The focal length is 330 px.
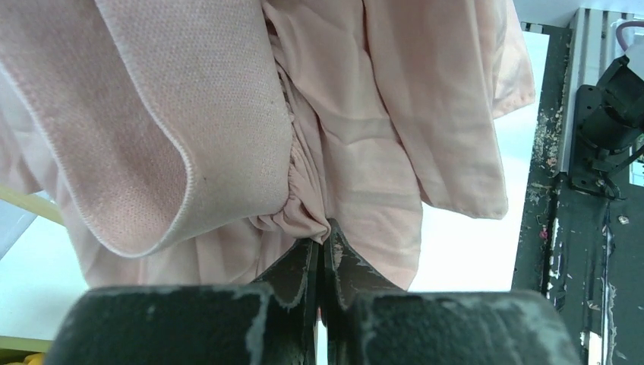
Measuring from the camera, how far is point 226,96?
0.103 metres

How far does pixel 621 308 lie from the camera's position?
382 millimetres

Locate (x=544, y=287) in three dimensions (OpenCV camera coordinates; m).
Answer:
(0.273, 0.130, 0.408)

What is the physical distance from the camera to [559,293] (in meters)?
0.398

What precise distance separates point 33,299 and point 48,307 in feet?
0.097

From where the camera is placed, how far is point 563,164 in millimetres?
474

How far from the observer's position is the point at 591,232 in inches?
16.83

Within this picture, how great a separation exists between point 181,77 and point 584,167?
547 millimetres

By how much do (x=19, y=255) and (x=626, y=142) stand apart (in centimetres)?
90.3

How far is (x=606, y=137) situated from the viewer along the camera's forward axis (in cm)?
45.0

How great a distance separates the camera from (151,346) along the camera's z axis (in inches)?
1.24

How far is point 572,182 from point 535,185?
0.045 m

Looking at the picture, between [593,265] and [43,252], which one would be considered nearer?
[593,265]

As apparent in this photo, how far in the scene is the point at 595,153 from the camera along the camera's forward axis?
46.5cm

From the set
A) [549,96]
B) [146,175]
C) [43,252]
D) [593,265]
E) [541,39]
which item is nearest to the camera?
[146,175]

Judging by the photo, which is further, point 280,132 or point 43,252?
point 43,252

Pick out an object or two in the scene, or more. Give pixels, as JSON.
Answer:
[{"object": "skirt", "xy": [364, 128]}, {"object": "waistband", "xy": [151, 138]}]

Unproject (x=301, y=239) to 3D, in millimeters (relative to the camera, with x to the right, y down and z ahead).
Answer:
(-9, 19, 115)
